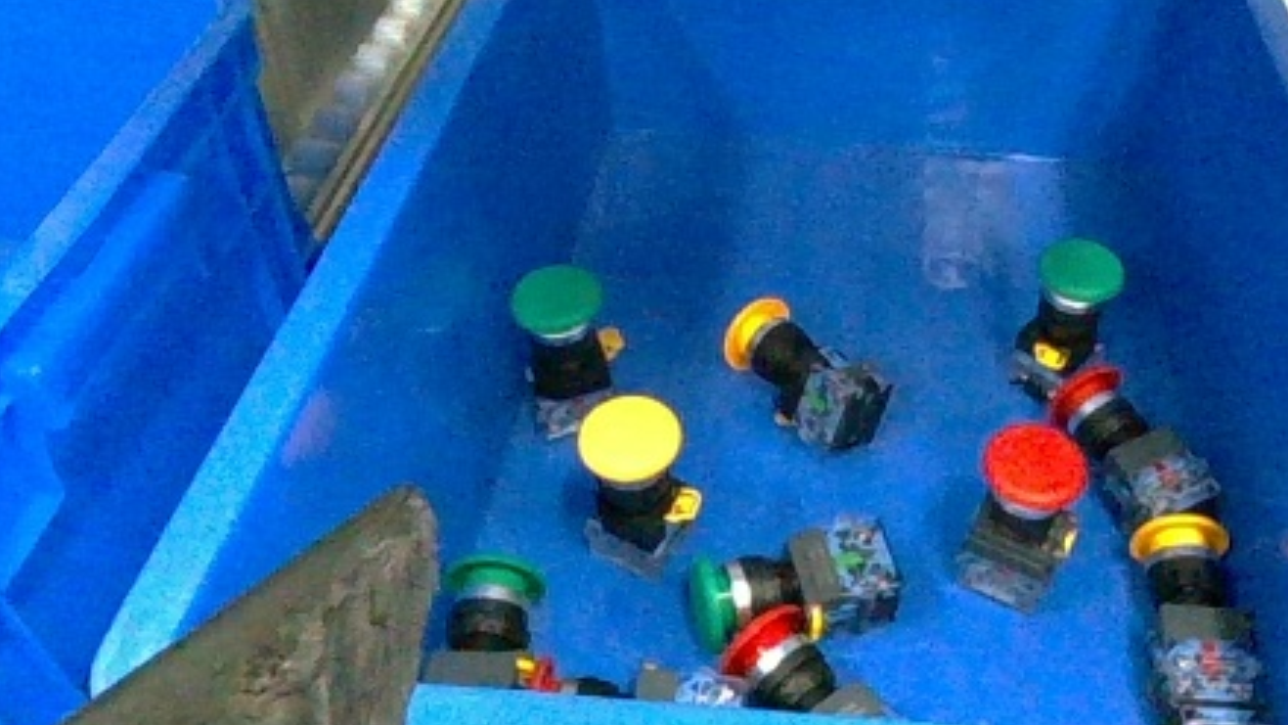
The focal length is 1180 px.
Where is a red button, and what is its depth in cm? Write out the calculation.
Location: (1037, 471)
Edges: (998, 434), (1071, 506)
Size in the image = √((1071 − 998)² + (506 − 434)²) = 103 px
Actual size ≈ 3.9 cm
Depth = focal length × actual size / size in the image = 1180 × 3.9 / 103 = 44.7 cm
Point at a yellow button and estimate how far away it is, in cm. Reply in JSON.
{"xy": [632, 438], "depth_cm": 44.8}
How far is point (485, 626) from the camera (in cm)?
42.2
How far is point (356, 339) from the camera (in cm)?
35.9
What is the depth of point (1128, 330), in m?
0.596
